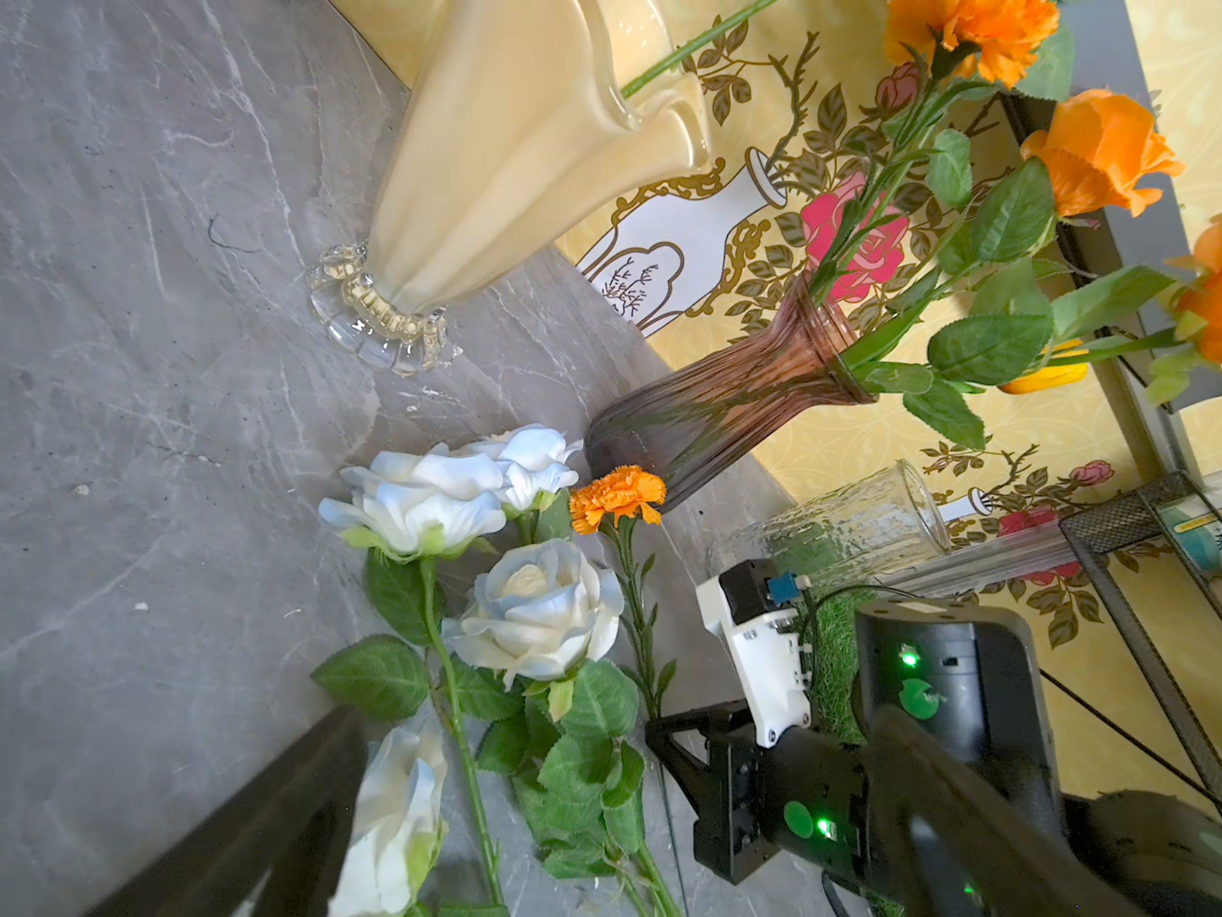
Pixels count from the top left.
In the real world, how wide is the pale blue-white rose @ [540, 622]?
about 6.8cm
Depth of the pale blue-white rose @ [540, 622] from the viewer?
about 23.4cm
